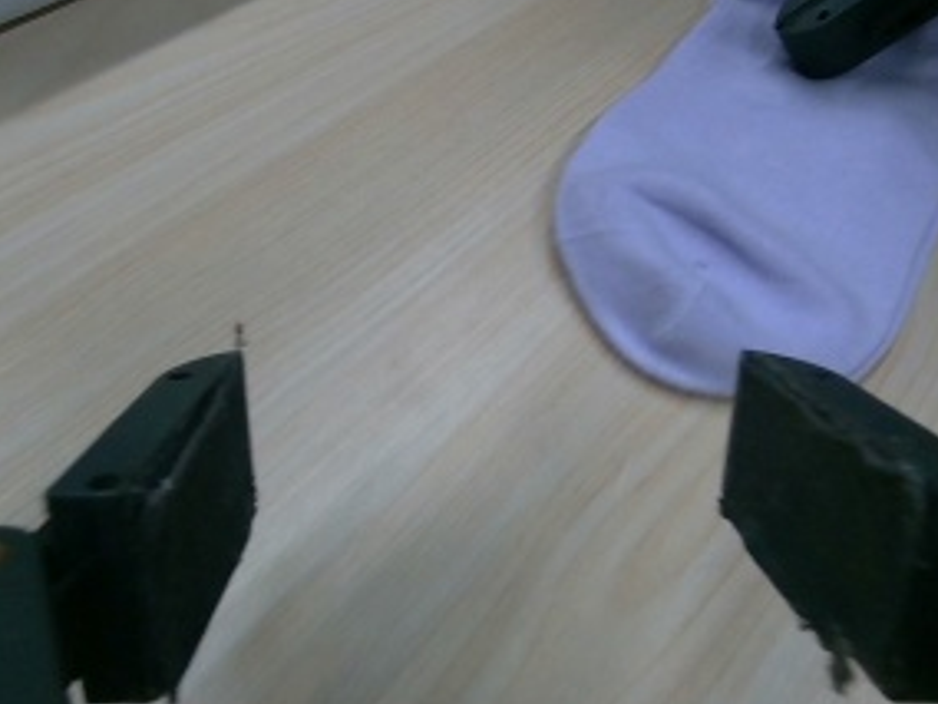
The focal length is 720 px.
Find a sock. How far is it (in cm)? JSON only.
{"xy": [751, 216], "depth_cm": 17.6}
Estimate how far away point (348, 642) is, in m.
0.120
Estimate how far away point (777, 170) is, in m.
0.188
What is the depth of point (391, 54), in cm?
20.2
